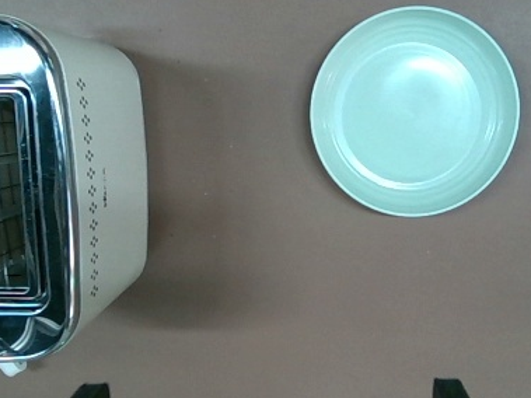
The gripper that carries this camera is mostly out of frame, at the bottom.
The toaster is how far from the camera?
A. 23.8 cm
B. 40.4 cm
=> B
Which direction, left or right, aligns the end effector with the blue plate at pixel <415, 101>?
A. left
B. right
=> B
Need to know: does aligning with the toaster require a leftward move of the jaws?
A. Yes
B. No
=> A
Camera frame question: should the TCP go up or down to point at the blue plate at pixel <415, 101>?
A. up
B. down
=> A
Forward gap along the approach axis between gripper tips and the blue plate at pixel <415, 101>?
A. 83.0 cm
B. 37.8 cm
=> B
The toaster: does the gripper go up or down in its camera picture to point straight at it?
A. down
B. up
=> B
